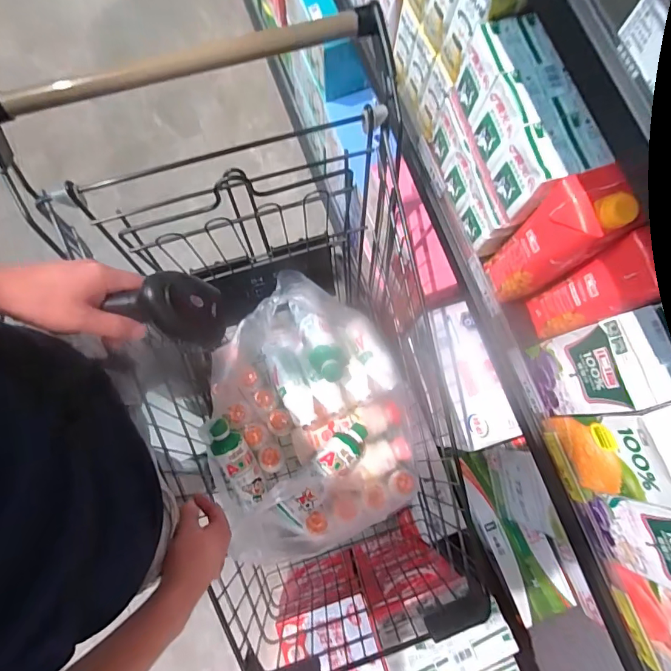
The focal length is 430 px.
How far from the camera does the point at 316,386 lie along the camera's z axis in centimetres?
73.6

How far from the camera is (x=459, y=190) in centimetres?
60.0

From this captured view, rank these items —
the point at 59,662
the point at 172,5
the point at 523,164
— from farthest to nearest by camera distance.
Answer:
the point at 172,5 > the point at 523,164 > the point at 59,662

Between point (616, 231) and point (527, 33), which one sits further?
point (527, 33)

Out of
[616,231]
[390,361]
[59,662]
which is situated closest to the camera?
[59,662]

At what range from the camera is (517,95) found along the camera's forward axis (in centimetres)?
44.1

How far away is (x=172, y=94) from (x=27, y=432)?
1523mm

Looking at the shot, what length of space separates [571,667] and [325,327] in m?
0.788

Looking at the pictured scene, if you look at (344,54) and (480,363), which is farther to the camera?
(344,54)

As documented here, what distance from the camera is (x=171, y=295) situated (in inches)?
15.23

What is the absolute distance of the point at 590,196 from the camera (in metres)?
0.401

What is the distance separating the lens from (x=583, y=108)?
442 mm

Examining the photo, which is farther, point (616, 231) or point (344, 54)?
point (344, 54)

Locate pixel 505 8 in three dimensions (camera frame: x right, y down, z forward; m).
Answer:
(0.177, -0.340, 0.446)

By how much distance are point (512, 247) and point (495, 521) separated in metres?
0.622

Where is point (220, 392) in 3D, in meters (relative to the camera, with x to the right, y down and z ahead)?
(-0.212, 0.106, 0.791)

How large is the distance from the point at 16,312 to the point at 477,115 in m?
0.512

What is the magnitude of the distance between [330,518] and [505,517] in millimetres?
400

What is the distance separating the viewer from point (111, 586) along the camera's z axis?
362 millimetres

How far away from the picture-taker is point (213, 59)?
486 millimetres

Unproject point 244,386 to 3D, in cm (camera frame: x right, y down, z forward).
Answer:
(-17.1, 9.6, 80.6)

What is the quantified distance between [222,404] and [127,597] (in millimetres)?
427

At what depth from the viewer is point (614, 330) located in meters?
0.408
